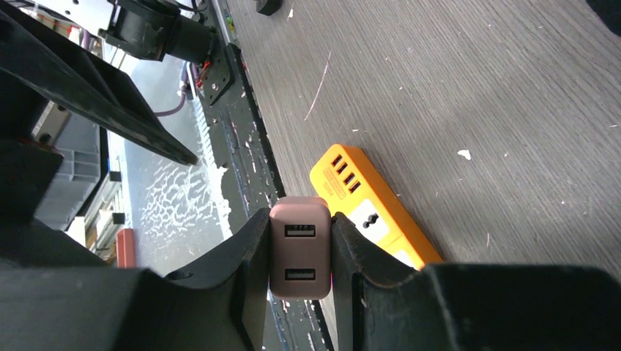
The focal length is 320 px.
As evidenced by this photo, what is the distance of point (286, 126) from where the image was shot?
381mm

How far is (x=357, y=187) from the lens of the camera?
0.889 ft

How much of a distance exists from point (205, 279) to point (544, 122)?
23.2 centimetres

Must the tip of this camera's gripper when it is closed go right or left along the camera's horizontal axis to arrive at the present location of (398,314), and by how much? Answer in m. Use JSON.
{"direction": "right", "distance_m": 0.017}

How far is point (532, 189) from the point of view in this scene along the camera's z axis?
20.8cm

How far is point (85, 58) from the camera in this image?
5.99 inches

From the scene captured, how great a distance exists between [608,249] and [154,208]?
0.658 m

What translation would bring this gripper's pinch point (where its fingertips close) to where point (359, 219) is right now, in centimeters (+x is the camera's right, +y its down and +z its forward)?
(4.7, 1.5, 11.5)

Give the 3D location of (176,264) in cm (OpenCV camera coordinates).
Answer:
(-22.6, 14.7, 54.5)

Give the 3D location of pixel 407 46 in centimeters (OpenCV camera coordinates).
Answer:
(8.9, -11.8, 27.9)

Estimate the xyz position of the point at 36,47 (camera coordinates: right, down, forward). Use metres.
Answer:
(-0.101, -0.049, 0.117)

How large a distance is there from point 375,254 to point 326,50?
303mm

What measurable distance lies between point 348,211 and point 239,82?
0.283 m

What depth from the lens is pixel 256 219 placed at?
5.02 inches

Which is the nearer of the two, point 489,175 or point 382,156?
point 489,175

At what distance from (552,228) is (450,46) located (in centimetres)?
15.4

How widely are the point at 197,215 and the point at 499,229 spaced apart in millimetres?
424

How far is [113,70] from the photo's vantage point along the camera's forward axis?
6.75 inches

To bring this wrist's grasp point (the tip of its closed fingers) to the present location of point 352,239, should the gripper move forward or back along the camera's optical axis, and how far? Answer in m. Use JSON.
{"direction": "back", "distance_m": 0.047}

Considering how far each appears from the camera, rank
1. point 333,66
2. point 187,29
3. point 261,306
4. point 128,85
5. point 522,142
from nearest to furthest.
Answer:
point 261,306 → point 128,85 → point 522,142 → point 333,66 → point 187,29

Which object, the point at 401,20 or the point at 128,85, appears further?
the point at 401,20

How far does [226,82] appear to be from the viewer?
466 mm

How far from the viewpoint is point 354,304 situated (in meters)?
0.070

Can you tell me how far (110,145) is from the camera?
87.7 centimetres

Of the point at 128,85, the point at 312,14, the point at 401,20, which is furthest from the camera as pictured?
the point at 312,14

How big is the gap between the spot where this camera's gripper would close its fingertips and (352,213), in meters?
0.127

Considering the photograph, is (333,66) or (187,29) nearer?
(333,66)
